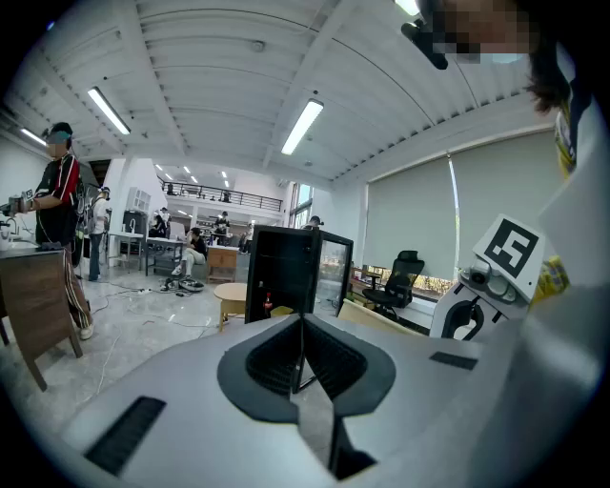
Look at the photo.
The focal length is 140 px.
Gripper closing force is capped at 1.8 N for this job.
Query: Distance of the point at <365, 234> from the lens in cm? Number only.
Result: 288
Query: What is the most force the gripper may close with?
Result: The gripper may close with at most 1.8 N.
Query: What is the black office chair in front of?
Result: The large pale window blinds
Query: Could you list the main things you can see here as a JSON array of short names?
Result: ["gripper", "black open cabinet", "bottle", "round stool", "office chair", "wooden desk", "black and white square marker", "window blinds", "ceiling lights", "people"]
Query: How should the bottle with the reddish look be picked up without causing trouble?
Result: Grip it gently around its body and keep it upright so it doesn't tip over or spill.
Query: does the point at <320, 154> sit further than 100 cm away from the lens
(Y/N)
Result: Y
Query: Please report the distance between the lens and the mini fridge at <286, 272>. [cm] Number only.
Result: 90
